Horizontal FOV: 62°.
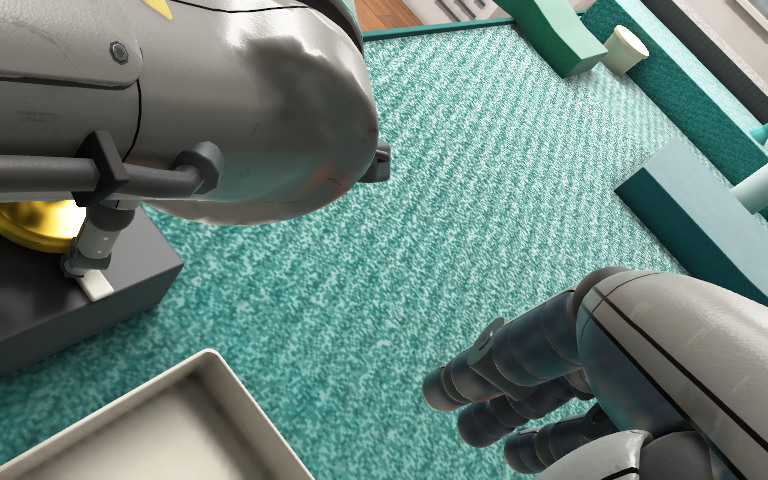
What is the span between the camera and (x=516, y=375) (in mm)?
154

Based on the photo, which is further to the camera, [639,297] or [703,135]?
[703,135]

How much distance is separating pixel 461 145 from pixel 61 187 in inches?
28.70

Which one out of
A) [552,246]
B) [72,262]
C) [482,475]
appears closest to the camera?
[72,262]

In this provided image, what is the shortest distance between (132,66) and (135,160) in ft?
0.068

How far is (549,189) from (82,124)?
81.9 centimetres

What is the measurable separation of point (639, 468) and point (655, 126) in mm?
1402

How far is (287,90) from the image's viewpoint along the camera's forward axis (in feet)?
0.535

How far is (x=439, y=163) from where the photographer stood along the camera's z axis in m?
0.757

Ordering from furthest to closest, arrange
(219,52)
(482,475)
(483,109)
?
1. (483,109)
2. (482,475)
3. (219,52)

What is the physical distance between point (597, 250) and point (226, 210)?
0.731 m

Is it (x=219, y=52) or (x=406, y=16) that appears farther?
(x=406, y=16)

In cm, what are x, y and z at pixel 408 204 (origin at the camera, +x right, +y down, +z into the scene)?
(2.6, -3.7, 67.2)

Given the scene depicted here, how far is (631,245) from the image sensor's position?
92.5 cm

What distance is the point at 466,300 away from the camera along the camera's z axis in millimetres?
631

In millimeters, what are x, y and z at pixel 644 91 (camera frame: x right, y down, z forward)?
(588, -335, 1450)

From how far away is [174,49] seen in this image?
0.132m

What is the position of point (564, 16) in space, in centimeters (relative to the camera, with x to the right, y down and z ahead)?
(35.0, -43.3, 124.4)

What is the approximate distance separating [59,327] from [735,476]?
1.167 feet

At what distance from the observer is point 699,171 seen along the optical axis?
44.06 inches

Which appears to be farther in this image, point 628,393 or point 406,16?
point 406,16

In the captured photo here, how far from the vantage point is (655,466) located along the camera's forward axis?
0.076m

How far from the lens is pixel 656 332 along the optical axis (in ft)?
0.308
